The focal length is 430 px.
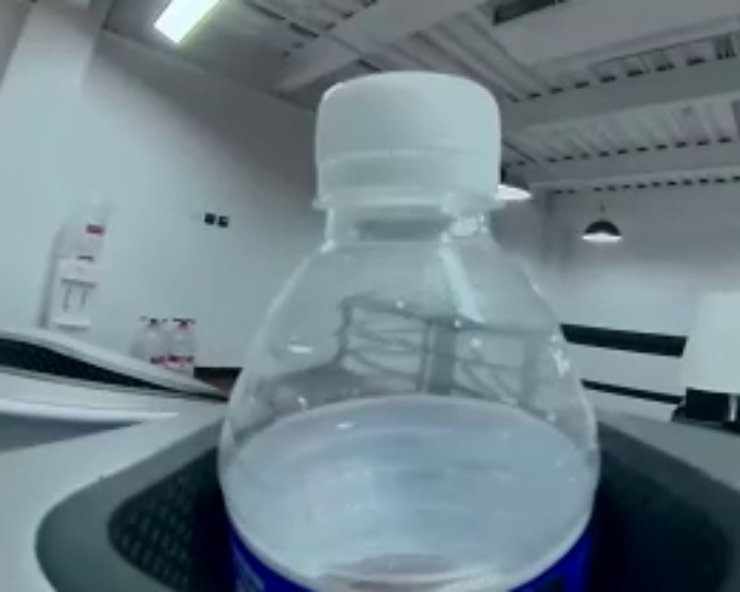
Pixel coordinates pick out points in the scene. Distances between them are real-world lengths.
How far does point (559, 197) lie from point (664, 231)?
1445mm

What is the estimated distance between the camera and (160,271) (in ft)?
10.252

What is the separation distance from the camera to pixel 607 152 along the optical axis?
411.1cm

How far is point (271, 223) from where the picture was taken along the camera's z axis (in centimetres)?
356.9

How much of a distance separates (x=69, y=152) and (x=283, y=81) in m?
1.697

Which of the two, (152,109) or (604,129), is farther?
(604,129)

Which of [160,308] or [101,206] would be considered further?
[160,308]

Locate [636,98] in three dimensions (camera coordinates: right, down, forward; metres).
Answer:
(1.985, -1.402, 2.597)

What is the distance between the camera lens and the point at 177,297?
10.615 feet

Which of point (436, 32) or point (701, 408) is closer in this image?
point (701, 408)

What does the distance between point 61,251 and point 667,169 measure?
534.0 centimetres

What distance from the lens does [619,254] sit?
466.9 centimetres

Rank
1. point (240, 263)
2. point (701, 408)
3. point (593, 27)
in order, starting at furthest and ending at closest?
point (240, 263), point (593, 27), point (701, 408)

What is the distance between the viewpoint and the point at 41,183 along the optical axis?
2.474 m

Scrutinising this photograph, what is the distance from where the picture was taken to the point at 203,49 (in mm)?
2888

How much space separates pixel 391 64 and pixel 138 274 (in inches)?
100.08

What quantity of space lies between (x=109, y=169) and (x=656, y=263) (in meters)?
5.396

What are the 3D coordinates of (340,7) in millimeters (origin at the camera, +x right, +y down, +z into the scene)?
(-238, -1882, 2425)

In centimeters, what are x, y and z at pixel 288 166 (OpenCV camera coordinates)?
(-71.3, -108.6, 355.7)

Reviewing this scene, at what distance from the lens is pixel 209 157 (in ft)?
10.384

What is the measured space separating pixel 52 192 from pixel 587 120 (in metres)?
3.984

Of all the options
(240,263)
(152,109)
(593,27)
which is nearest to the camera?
(593,27)

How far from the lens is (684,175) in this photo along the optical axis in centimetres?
367.3
